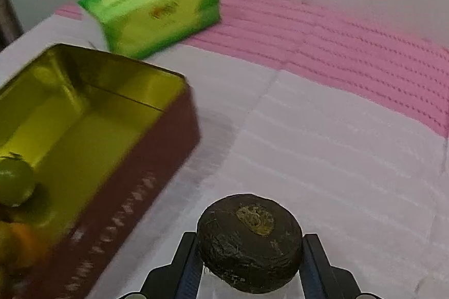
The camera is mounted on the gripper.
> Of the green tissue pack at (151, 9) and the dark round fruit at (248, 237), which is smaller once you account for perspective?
the dark round fruit
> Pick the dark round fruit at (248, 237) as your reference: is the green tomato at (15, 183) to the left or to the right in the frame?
left
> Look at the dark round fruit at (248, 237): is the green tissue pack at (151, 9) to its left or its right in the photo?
left
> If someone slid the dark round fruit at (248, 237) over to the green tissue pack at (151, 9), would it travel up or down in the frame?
up
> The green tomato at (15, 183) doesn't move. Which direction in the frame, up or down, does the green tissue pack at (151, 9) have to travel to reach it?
down
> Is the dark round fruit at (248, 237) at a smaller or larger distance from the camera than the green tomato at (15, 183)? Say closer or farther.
closer
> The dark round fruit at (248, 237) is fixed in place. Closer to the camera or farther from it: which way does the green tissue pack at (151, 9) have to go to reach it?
closer
